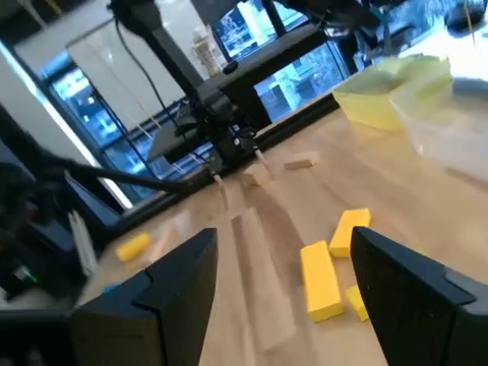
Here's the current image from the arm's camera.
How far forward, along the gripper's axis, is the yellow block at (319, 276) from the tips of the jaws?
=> about 6.8 inches
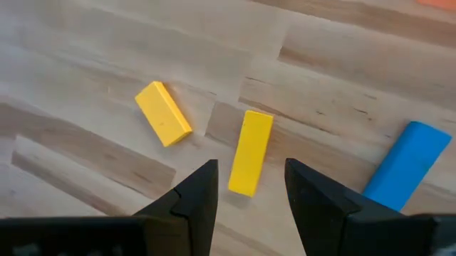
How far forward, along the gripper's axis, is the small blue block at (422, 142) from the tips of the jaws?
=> about 2.4 inches
